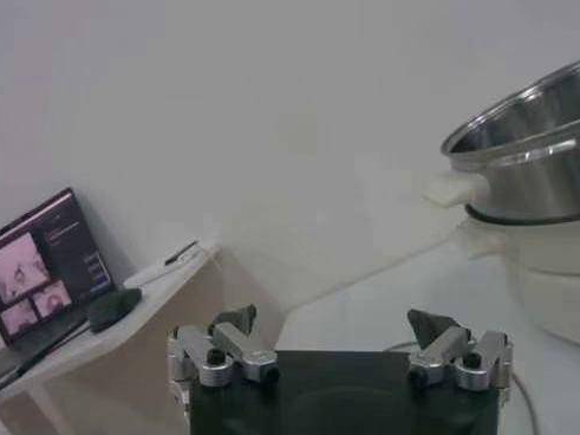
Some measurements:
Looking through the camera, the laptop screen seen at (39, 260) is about 90.8 cm away.
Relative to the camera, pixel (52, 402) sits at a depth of 102.1 cm.
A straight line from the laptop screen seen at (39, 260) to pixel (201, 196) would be 41.7 cm long.
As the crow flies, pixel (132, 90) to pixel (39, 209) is 35.2 cm.
